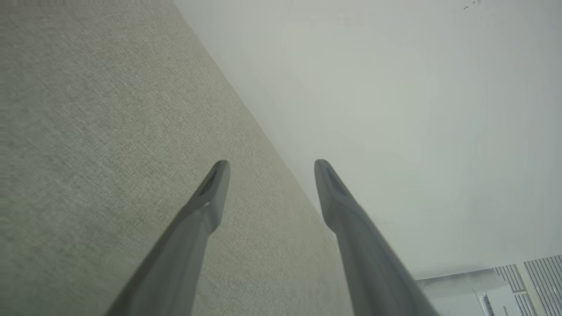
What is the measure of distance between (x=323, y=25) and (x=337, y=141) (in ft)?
1.095

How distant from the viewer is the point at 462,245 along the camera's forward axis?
90.1 cm

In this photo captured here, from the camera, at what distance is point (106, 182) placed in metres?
0.156

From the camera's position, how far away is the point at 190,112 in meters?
0.261

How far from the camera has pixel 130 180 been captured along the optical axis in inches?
6.73

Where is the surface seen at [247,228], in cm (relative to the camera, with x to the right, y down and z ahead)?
(-3.9, 9.7, 27.2)

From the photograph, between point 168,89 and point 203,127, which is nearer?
point 168,89

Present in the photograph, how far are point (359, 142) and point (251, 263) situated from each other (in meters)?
0.538

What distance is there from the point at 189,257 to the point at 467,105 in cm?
77.2

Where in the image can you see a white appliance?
(496, 298)

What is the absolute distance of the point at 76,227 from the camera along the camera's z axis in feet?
0.434

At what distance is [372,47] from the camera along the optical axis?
1.733 ft

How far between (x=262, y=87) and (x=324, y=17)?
0.234 m

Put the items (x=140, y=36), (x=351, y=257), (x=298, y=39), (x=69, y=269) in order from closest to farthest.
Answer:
(x=351, y=257)
(x=69, y=269)
(x=140, y=36)
(x=298, y=39)

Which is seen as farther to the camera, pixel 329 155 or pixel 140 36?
pixel 329 155

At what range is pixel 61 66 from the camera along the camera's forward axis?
0.155 meters

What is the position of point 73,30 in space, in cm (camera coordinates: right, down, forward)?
(-17.3, -10.2, 17.2)

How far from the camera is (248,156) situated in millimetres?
344
